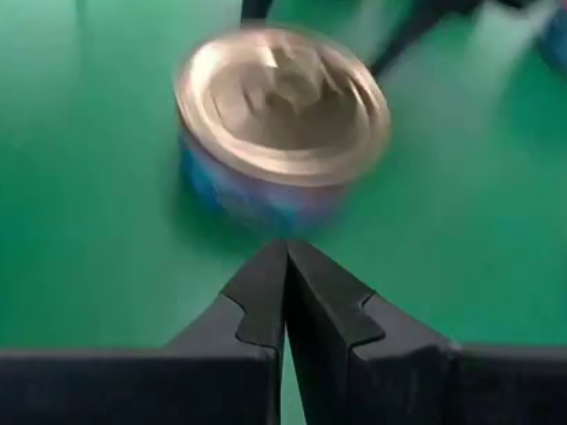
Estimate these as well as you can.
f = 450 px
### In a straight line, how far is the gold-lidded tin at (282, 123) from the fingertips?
Approx. 72 millimeters

